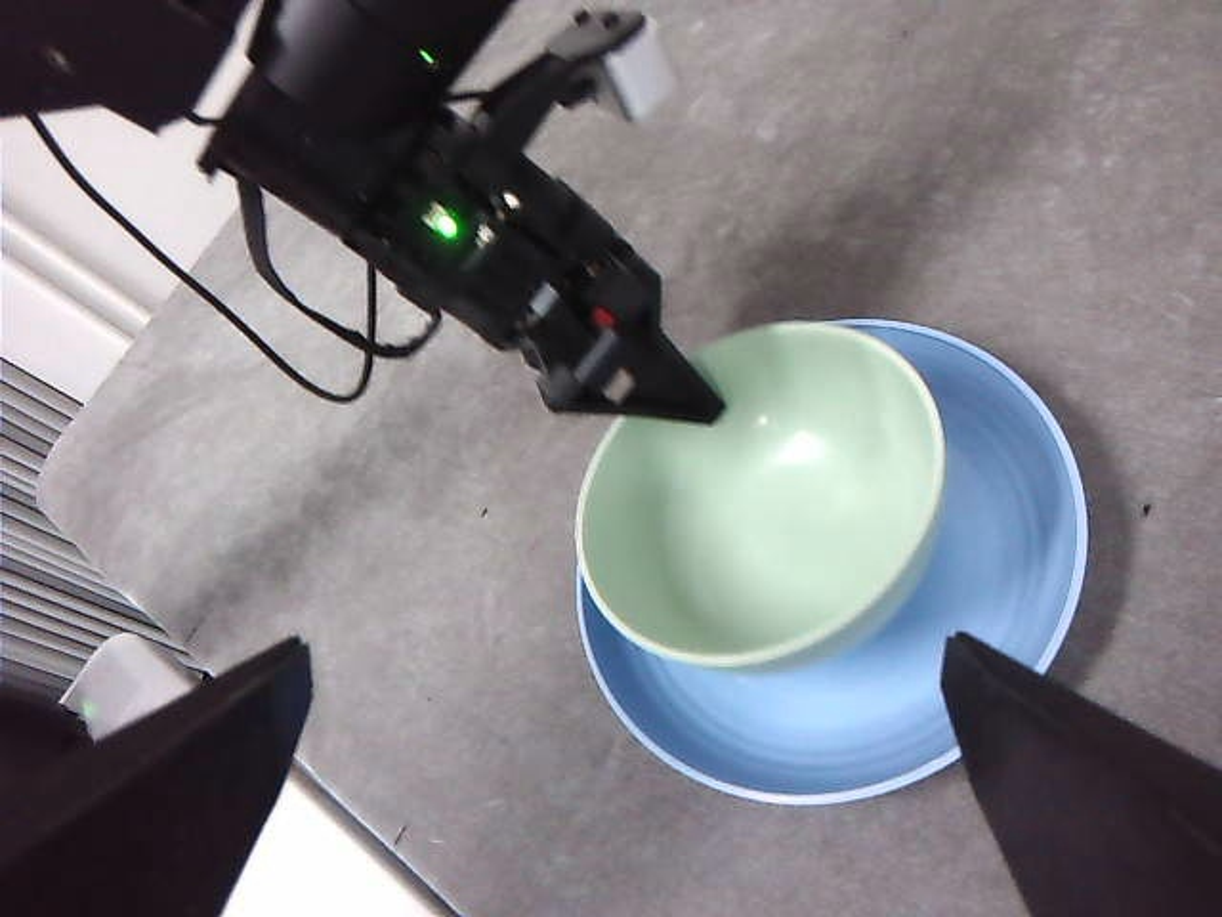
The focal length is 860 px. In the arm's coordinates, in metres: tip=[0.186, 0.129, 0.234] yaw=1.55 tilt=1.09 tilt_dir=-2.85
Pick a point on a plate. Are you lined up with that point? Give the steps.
Plate: pixel (846, 726)
Going straight down, the gripper lands at: (965, 905)
Error right in the picture ≈ -0.027 m
Error up in the picture ≈ 0.057 m
Picture right, in the arm's axes = (cos(yaw), sin(yaw)) = (cos(1.55), sin(1.55)) = (0.021, 1.000)
Picture up, in the arm's axes = (-sin(yaw), cos(yaw)) = (-1.000, 0.021)
Move = error right · picture right + error up · picture up = -0.027 · (0.021, 1.000) + 0.057 · (-1.000, 0.021) = (-0.058, -0.026) m
Goal = tip + move = (0.186, 0.129) + (-0.058, -0.026) = (0.128, 0.103) m
Length of the move = √((-0.058)² + (-0.026)²) = 0.064 m
Lined up (within 0.02 m)? 0.064 ≥ 0.02, so no
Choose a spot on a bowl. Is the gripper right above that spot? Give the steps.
Bowl: pixel (760, 535)
Going straight down, the gripper lands at: (965, 905)
Error right in the picture ≈ -0.046 m
Error up in the picture ≈ 0.134 m
Picture right, in the arm's axes = (cos(yaw), sin(yaw)) = (cos(1.55), sin(1.55)) = (0.021, 1.000)
Picture up, in the arm's axes = (-sin(yaw), cos(yaw)) = (-1.000, 0.021)
Move = error right · picture right + error up · picture up = -0.046 · (0.021, 1.000) + 0.134 · (-1.000, 0.021) = (-0.135, -0.043) m
Goal = tip + move = (0.186, 0.129) + (-0.135, -0.043) = (0.051, 0.086) m
Length of the move = √((-0.135)² + (-0.043)²) = 0.142 m
Lined up (within 0.02 m)? 0.142 ≥ 0.02, so no
